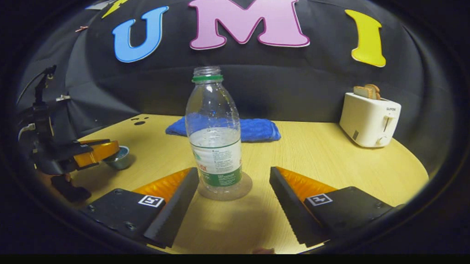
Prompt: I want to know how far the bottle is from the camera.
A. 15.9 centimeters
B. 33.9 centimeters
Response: A

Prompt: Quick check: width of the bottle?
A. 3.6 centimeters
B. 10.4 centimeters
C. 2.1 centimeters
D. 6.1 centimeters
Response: D

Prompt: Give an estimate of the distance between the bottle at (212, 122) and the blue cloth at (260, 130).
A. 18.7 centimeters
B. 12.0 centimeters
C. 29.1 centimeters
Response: C

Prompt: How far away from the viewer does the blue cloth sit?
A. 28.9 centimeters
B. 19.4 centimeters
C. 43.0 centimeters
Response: C

